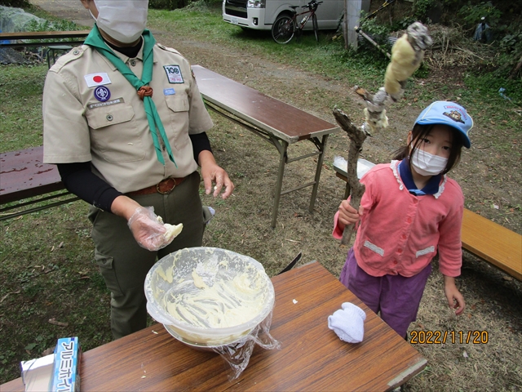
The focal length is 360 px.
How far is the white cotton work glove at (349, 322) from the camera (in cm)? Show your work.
Edges: (347, 302), (347, 342)
Real size ~ 15.3 cm
Size in the image = 342 - 302 = 40 px
Distance = focal length * real size / size in the image = 360 * 15.3 / 40 = 137.7 cm
